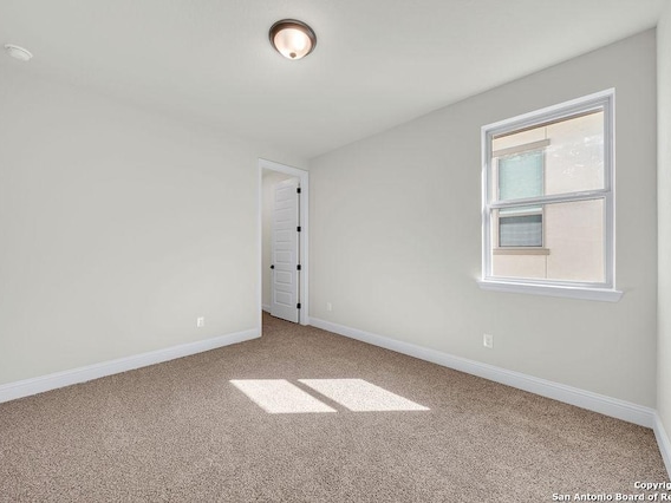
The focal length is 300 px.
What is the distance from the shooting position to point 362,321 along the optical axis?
404 centimetres

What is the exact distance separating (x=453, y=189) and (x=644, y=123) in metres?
1.38

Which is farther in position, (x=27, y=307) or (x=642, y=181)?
(x=27, y=307)

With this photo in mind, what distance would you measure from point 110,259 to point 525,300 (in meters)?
3.83

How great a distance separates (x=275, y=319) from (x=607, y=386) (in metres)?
4.26

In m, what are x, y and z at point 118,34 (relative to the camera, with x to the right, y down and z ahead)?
(-1.48, -1.48, 2.05)

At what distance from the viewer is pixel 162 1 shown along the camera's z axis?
1.78 m

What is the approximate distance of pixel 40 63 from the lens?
234 centimetres

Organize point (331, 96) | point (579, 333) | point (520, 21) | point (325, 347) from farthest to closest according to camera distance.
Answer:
point (325, 347) > point (331, 96) > point (579, 333) > point (520, 21)

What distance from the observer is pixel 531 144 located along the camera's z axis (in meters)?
2.68

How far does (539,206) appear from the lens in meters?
2.59

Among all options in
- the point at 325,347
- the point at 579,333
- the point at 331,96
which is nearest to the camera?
the point at 579,333

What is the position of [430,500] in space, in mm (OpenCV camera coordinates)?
(455, 1192, 1445)

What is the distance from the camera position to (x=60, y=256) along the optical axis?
2626mm

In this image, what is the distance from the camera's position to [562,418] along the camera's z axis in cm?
215

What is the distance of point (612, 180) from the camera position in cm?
221

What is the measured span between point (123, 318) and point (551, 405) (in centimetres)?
386

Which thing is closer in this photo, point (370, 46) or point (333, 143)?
point (370, 46)

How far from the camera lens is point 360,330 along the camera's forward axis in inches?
159

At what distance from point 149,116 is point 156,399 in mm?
2759

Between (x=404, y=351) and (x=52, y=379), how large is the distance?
11.0ft

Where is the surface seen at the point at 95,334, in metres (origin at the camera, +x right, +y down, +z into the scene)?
(-2.25, 0.78, 2.80)

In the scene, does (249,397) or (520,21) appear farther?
(249,397)
